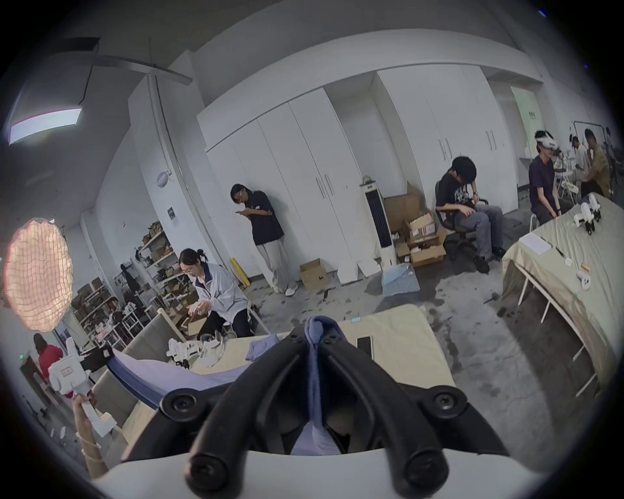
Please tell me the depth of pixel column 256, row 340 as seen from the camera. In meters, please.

around 1.034 m

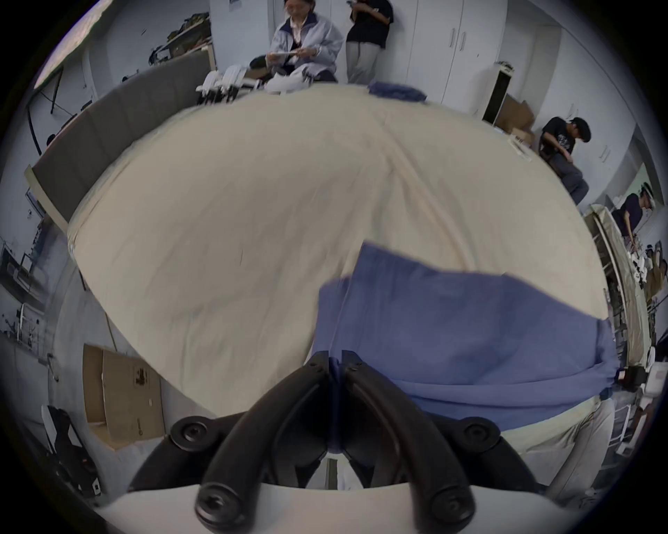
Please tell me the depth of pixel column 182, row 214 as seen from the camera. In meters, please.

around 0.227 m

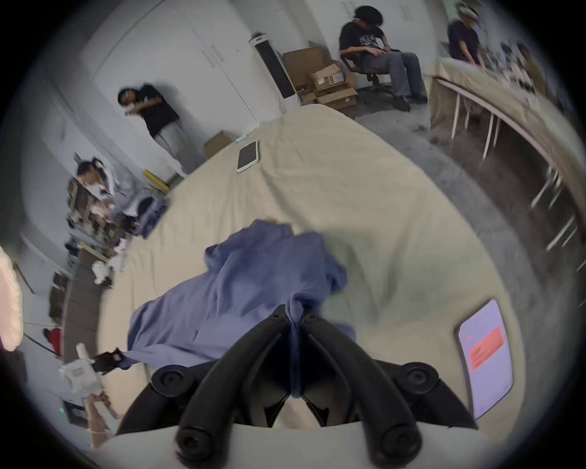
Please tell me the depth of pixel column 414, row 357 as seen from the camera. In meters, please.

around 0.135 m

